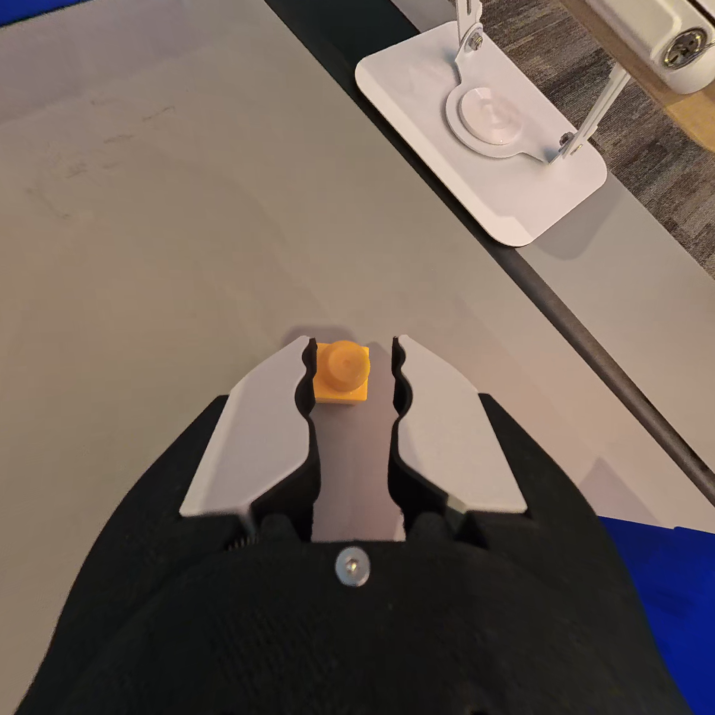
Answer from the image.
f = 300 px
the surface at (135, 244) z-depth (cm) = 20.5
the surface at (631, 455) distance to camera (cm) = 23.0
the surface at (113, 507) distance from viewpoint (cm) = 16.9
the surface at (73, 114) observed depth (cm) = 21.9
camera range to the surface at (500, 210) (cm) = 26.0
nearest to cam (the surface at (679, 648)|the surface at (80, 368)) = surface at (679, 648)
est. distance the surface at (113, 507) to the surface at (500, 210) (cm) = 34.9
